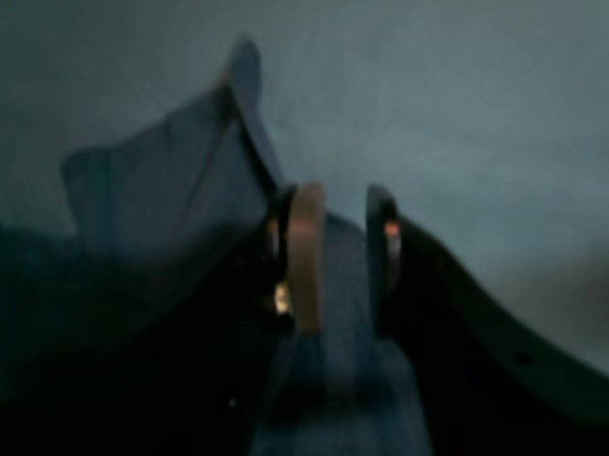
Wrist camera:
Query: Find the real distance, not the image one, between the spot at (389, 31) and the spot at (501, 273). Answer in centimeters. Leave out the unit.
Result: 15.1
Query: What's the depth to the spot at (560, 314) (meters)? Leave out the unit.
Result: 0.146
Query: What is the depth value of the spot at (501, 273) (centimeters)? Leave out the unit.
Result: 15.7
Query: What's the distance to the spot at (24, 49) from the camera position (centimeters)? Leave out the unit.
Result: 31.4
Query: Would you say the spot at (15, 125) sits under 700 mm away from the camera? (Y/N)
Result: Y
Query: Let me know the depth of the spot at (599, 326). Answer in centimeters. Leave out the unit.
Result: 14.0
